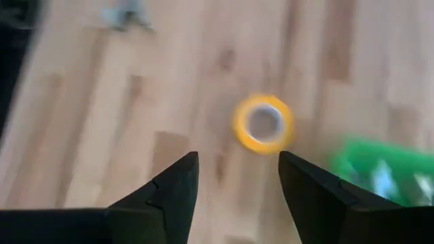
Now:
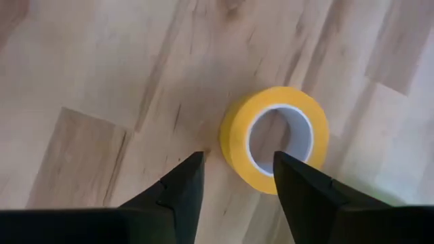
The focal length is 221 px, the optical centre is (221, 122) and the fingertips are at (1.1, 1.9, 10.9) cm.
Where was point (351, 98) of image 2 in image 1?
[310, 95]
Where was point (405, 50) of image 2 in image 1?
[338, 57]
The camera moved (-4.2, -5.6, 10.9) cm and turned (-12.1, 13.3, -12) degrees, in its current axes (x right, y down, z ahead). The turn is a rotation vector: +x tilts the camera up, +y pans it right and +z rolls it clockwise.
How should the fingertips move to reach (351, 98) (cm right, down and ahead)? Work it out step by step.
Same point in image 1: (310, 95)
Lens distortion: small
Corrected for the turn = (310, 95) rotated by (12.1, -13.3, 12) degrees = (265, 63)
Disparity in x = 265 - 351 = -86 px
Pixels from centre = 265 - 221 = 44 px
Depth = (focal length * move right - pixels from centre * move ahead) / disparity = (221 * (-4.2) - 44 * 10.9) / (-86) = (-928.2 - 479.6) / (-86) = -1407.8 / (-86) = 16.4 cm
Right of the camera: about 9.8 cm
Down from the camera: about -1.8 cm
From the fingertips = (right, down, depth) - fingertips = (9.8, -1.8, 16.4) - (1.1, 1.9, 10.9) = (8.7, -3.7, 5.5) cm
Is that point where the fingertips would close? no
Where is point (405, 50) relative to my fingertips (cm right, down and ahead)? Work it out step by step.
Same point in image 1: (338, 57)
Lens distortion: small
Corrected for the turn = (338, 57) rotated by (12.1, -13.3, 12) degrees = (300, 33)
Disparity in x = 300 - 405 = -105 px
Pixels from centre = 300 - 221 = 79 px
Depth = (focal length * move right - pixels from centre * move ahead) / disparity = (221 * (-4.2) - 79 * 10.9) / (-105) = (-928.2 - 861.1) / (-105) = -1789.3 / (-105) = 17.0 cm
Right of the camera: about 14.3 cm
Down from the camera: about -5.6 cm
From the fingertips = (right, down, depth) - fingertips = (14.3, -5.6, 17.0) - (1.1, 1.9, 10.9) = (13.2, -7.5, 6.1) cm
Is that point where the fingertips would close? no
